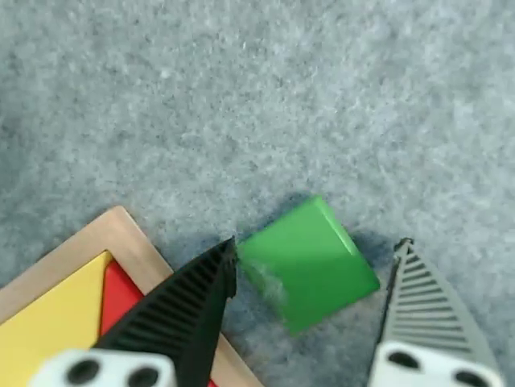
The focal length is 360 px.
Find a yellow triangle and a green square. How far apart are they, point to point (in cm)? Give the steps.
Yellow triangle: pixel (61, 320), depth: about 12.8 cm
Green square: pixel (308, 268), depth: about 11.6 cm
Gap across the image: about 8.7 cm
Depth gap = 12.8 - 11.6 = 1.2 cm
Distance = sqrt(gap across the image^2 + depth gap^2) = sqrt(8.7^2 + 1.2^2) = 8.8 cm
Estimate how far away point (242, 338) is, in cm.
13.6
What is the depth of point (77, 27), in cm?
11.8
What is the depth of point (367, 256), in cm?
12.6
